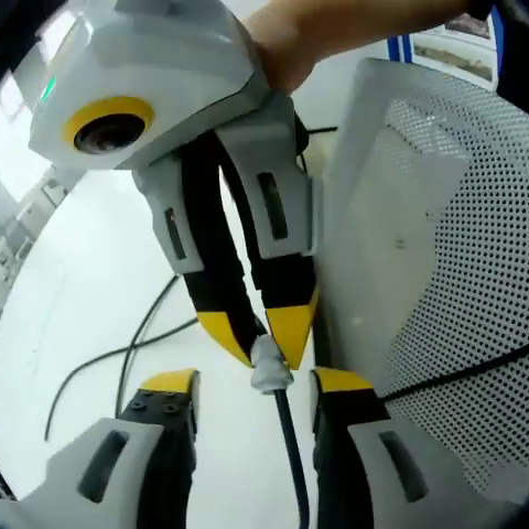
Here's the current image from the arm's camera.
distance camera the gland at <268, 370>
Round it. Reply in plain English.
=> The range from the camera to the gland at <268, 370> is 0.10 m.
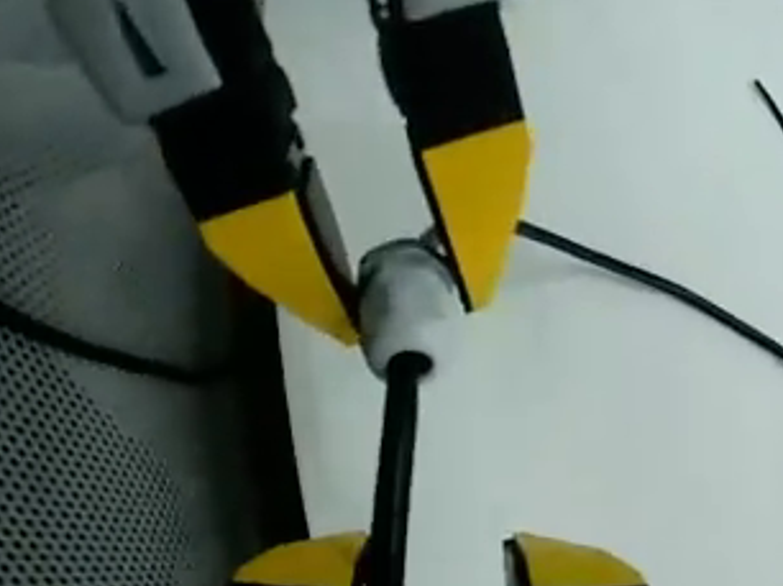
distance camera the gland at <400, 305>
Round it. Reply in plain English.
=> The range from the camera to the gland at <400, 305> is 0.11 m.
